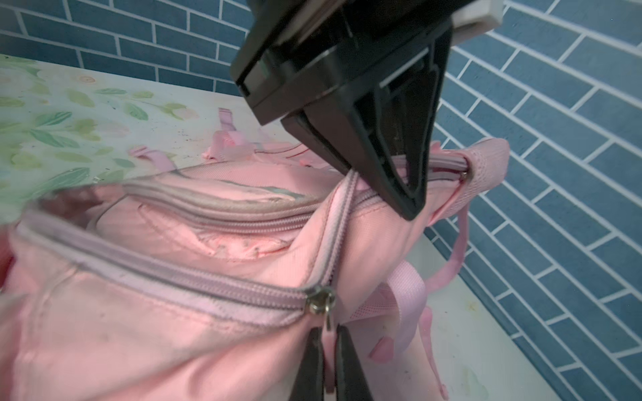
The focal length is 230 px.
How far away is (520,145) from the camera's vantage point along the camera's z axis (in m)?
0.398

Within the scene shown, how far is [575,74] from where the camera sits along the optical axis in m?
0.338

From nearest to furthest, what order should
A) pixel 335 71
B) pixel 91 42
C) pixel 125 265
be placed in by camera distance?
pixel 335 71 < pixel 125 265 < pixel 91 42

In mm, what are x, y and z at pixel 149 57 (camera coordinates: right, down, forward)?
(-400, -322, 509)

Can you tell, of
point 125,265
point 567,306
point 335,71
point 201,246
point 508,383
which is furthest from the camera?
point 567,306

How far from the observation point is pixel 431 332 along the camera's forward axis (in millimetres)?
347

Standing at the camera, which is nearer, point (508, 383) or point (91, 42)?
point (508, 383)

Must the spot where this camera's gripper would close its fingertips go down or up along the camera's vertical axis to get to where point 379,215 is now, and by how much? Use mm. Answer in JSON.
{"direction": "up", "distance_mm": 48}

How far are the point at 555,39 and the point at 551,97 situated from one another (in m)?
0.080

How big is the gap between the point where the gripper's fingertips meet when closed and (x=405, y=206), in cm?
6.8

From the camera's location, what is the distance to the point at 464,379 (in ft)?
1.044

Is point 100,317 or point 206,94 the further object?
point 206,94

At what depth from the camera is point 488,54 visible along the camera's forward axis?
1.383 ft

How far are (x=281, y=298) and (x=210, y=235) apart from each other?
0.070 m

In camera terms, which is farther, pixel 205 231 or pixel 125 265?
pixel 205 231

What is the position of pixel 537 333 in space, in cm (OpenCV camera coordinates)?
(38.1, 20.9, 40.6)

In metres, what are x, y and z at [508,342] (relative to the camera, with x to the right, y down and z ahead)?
(0.324, 0.220, 0.401)

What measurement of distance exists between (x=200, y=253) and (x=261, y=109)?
3.37 inches

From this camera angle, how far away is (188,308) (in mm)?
87

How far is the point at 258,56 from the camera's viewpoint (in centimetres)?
8.5

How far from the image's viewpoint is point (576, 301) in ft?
1.190

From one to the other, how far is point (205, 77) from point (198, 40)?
3.05 inches

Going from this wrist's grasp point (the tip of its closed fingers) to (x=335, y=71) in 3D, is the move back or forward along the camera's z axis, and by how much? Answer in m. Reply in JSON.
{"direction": "back", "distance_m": 0.027}

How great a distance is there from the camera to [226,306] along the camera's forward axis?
89 millimetres

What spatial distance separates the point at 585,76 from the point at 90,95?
31.00 inches

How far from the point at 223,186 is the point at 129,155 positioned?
303 mm

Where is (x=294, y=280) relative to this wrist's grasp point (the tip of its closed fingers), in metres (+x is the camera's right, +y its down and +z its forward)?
(-0.013, -0.022, 0.003)
